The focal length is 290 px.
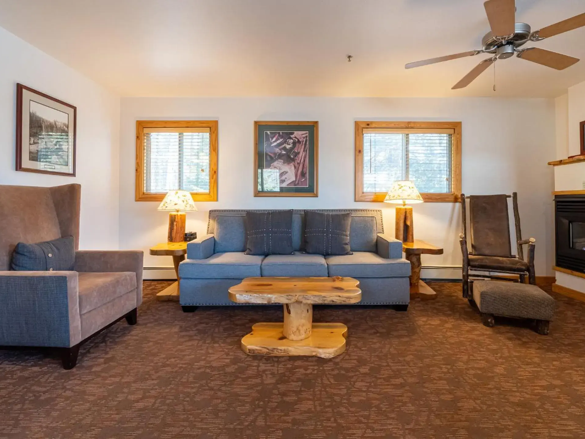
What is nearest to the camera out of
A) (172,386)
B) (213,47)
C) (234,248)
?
(172,386)

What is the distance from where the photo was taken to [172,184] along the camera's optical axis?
13.1ft

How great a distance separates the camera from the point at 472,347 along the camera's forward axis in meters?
2.12

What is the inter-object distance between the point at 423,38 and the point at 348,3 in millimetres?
830

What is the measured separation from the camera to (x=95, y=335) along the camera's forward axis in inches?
82.8

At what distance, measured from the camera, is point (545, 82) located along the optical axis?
339cm

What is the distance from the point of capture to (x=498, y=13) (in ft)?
5.34

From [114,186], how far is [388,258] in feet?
11.7

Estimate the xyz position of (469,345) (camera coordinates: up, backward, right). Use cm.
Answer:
(-93, -216, 131)

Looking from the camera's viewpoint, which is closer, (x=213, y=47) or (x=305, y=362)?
(x=305, y=362)

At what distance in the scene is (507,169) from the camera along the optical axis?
3.92 meters

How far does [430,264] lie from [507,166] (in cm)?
166

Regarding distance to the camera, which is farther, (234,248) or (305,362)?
(234,248)

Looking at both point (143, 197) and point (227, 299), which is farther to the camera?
point (143, 197)

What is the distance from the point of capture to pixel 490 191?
155 inches

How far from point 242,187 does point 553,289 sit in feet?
13.5

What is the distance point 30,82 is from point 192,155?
1.71 m

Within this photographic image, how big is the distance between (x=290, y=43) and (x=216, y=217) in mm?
2061

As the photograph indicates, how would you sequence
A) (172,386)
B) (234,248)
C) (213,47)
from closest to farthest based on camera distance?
(172,386), (213,47), (234,248)

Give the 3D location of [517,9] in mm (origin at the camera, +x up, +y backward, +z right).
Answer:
(1510, -2111, 1623)

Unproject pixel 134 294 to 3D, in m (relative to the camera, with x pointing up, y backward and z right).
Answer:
(-0.64, -2.49, -1.35)

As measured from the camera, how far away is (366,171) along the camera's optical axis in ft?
13.0

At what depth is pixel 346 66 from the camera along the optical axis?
3034 mm
